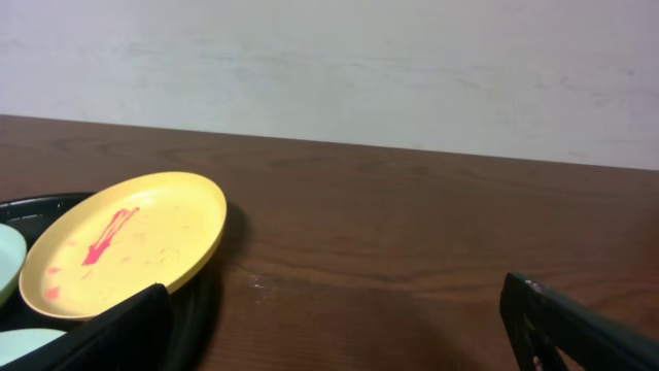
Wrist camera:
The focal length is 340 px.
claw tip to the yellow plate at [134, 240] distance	31 centimetres
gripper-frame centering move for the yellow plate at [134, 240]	left: 20 centimetres, then down: 12 centimetres
